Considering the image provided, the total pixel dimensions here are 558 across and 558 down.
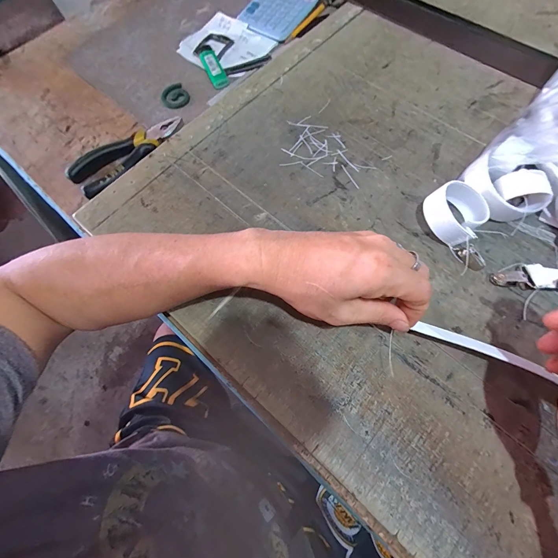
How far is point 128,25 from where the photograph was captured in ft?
1.613

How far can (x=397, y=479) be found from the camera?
0.227m

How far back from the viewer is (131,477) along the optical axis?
11.34 inches

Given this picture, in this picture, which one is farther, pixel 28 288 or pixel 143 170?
pixel 143 170

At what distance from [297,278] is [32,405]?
1344 mm

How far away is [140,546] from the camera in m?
0.215

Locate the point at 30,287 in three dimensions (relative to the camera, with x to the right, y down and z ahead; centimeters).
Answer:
(-20.7, 0.7, 23.9)

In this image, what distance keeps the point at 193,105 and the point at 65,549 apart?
485 millimetres

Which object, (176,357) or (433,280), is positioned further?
(176,357)

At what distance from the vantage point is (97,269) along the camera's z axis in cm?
23.6

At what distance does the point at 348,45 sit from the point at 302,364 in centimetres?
44.6

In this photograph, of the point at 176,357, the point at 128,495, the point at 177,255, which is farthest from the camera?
the point at 176,357

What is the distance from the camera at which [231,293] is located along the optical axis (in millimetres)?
288

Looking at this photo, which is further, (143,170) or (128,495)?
(143,170)

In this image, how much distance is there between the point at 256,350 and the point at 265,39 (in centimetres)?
48.2

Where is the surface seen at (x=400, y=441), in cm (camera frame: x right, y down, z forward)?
(10.0, 13.4, 23.6)

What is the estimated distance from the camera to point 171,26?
474 mm

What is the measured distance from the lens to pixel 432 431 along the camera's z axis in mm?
238

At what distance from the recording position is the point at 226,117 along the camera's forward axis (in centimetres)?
37.1

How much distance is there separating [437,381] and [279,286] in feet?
0.546

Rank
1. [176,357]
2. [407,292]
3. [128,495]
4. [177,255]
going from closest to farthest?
[407,292]
[177,255]
[128,495]
[176,357]

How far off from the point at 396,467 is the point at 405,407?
46mm

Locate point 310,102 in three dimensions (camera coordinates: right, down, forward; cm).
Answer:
(4.1, -23.0, 37.4)
